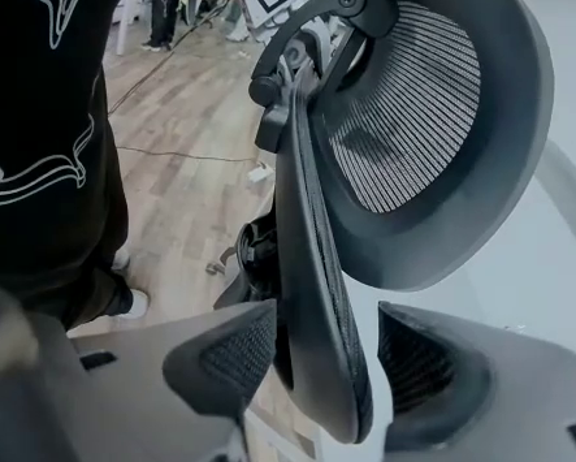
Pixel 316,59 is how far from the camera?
About 263 millimeters from the camera.
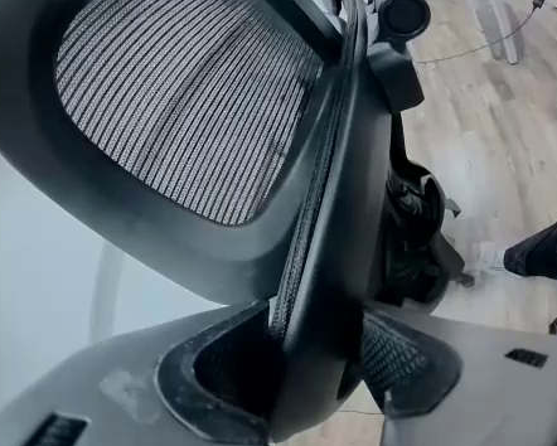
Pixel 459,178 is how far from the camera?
About 680 millimeters from the camera.
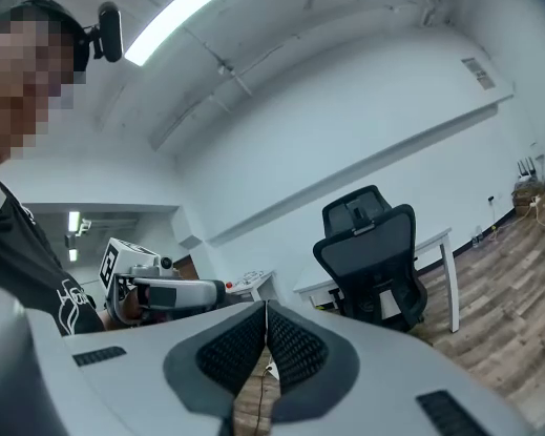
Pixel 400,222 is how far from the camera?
About 588 millimeters from the camera.
